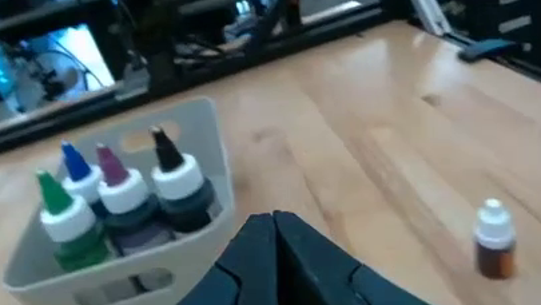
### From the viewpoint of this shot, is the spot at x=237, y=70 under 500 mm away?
No.

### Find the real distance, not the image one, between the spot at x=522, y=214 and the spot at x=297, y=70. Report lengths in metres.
0.37 m.

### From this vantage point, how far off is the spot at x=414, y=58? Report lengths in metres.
0.53 m.

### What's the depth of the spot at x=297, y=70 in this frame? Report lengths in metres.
0.60 m.

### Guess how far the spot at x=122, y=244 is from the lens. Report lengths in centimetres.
25 cm.

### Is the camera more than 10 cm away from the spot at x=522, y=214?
Yes.

